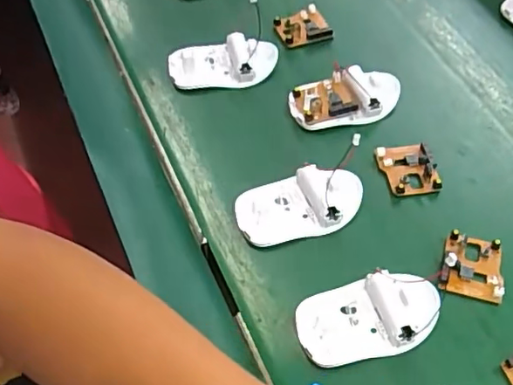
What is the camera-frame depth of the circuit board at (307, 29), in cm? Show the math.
Opposite edges: (279, 40), (325, 19)
Physical size across the view ≈ 4.9 cm
Size in pixels = √((325 - 279)² + (40 - 19)²) = 51 px
Focal length ≈ 570 px
Distance from the camera = focal length × physical size / size in pixels = 570 × 4.9 / 51 = 54.8 cm
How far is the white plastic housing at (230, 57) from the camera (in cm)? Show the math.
Opposite edges: (170, 77), (278, 50)
Physical size across the view ≈ 10.2 cm
Size in pixels = √((278 - 170)² + (77 - 50)²) = 111 px
Distance from the camera = focal length × physical size / size in pixels = 570 × 10.2 / 111 = 52.4 cm
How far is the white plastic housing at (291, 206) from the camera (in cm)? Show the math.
Opposite edges: (238, 229), (361, 182)
Physical size across the view ≈ 10.0 cm
Size in pixels = √((361 - 238)² + (229 - 182)²) = 132 px
Distance from the camera = focal length × physical size / size in pixels = 570 × 10.0 / 132 = 43.2 cm
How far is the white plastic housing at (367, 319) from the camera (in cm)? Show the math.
Opposite edges: (301, 346), (439, 292)
Physical size across the view ≈ 10.0 cm
Size in pixels = √((439 - 301)² + (346 - 292)²) = 148 px
Distance from the camera = focal length × physical size / size in pixels = 570 × 10.0 / 148 = 38.5 cm
